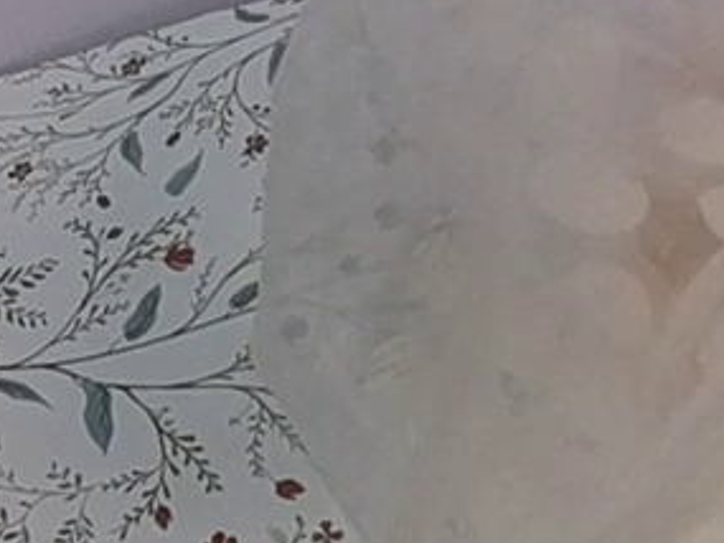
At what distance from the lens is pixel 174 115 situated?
474mm

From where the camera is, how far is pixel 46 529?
36.2 centimetres

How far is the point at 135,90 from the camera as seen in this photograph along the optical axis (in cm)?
48.9

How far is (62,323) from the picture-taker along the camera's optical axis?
417 mm

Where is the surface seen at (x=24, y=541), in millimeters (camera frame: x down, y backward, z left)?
(124, -361, 153)

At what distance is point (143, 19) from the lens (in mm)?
519

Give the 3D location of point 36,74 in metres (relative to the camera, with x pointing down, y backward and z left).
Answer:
(-0.124, -0.514, 0.206)

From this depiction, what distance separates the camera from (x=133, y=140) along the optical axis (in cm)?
47.0

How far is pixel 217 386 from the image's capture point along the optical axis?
386mm

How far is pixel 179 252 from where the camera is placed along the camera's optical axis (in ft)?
1.40

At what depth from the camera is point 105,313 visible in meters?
0.42

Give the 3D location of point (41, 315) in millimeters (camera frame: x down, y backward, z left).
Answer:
(23, -421, 163)
